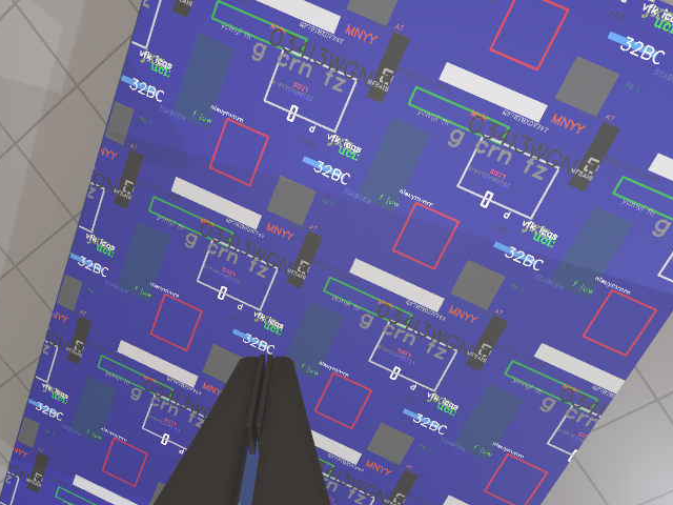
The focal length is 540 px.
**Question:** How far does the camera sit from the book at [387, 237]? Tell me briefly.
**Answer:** Roughly 140 mm.

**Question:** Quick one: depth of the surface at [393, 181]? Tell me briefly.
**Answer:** 136 mm from the camera.

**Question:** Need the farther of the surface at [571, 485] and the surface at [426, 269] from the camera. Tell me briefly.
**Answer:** The surface at [571, 485] is further away.

